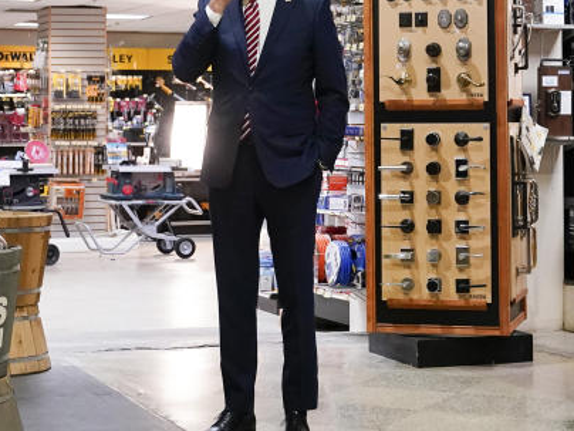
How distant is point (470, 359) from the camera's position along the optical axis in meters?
5.78

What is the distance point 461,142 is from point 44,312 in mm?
3344

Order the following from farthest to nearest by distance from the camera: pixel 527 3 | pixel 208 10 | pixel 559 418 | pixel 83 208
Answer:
pixel 83 208 → pixel 527 3 → pixel 559 418 → pixel 208 10

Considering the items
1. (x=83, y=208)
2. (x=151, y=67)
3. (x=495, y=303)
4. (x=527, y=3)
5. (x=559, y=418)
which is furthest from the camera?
(x=151, y=67)

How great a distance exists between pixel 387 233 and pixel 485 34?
39.4 inches

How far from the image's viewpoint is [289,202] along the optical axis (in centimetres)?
389

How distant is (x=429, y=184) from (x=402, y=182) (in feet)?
0.40

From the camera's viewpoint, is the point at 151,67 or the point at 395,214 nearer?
the point at 395,214

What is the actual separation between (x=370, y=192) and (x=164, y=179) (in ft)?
25.2

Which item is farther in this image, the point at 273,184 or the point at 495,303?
the point at 495,303

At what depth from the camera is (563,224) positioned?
7.15 m

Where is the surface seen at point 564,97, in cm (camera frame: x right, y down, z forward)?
(155, -66, 706)

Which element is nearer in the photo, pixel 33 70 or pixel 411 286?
pixel 411 286

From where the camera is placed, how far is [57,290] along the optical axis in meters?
9.14

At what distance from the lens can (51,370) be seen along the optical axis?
5.46 meters

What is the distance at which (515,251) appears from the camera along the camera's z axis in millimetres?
5754

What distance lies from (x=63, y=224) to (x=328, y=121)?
944 centimetres

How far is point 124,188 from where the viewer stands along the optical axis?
39.7 feet

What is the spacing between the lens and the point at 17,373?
5.30 meters

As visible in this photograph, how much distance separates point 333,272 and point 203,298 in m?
2.11

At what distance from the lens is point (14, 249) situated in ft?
11.4

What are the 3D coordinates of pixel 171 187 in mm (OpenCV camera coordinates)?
(-1184, -289, 12606)

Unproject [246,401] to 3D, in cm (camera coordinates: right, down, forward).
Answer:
(-13, 60, 404)
